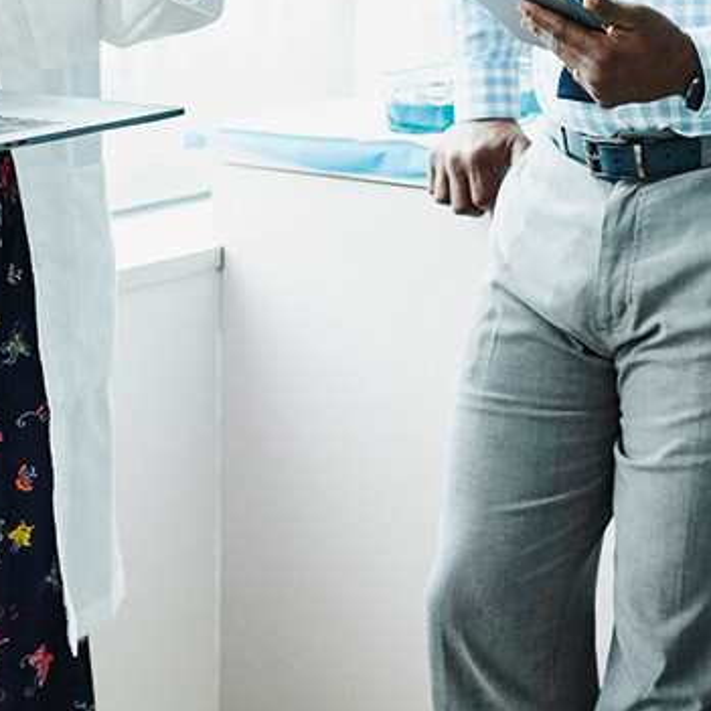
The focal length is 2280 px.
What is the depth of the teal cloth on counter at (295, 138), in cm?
265.0
